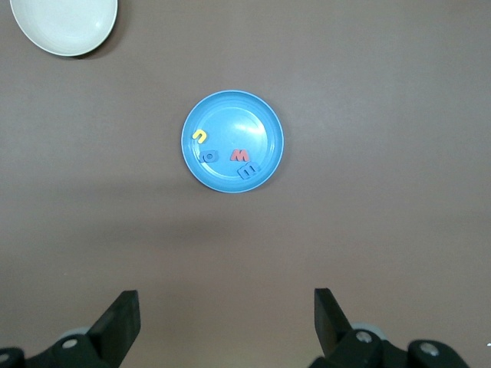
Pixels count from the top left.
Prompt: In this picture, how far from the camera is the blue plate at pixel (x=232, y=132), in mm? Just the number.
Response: 591

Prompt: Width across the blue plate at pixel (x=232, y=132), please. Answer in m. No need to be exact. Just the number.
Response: 0.20

